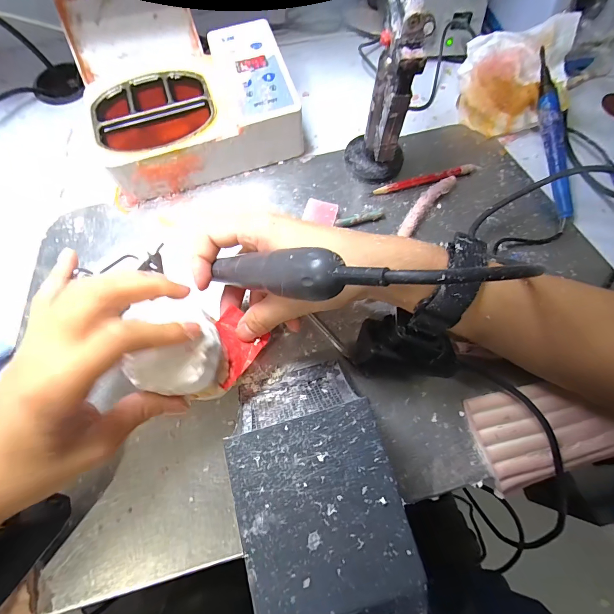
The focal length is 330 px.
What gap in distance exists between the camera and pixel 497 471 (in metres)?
0.250

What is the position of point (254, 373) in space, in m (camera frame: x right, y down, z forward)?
(-0.043, 0.054, 0.277)

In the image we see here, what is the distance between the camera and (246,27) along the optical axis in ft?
1.038

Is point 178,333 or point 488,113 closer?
point 178,333

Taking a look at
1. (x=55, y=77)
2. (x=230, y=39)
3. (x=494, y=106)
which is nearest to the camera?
(x=230, y=39)

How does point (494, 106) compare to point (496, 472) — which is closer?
point (496, 472)

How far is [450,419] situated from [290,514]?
15.6 centimetres

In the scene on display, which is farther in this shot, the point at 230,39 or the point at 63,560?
the point at 230,39

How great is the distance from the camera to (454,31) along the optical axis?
37.6 cm

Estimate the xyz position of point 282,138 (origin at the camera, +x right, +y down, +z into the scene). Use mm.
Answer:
(-24, -163, 318)

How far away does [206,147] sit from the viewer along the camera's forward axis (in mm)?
299

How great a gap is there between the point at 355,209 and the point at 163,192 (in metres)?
0.192

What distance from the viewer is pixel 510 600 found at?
14.22 inches

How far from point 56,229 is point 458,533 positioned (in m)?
0.593

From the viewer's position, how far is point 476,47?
0.345 metres

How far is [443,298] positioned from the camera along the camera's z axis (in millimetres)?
199

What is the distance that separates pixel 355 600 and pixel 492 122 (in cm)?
42.6

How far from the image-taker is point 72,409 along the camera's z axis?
0.170 meters

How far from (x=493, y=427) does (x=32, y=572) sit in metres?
0.345

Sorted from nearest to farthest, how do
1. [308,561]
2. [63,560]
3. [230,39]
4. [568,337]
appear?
[308,561] < [568,337] < [63,560] < [230,39]

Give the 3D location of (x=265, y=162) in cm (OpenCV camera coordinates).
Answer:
(-4.3, -14.9, 34.1)

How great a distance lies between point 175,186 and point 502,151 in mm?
346

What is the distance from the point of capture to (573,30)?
0.328m
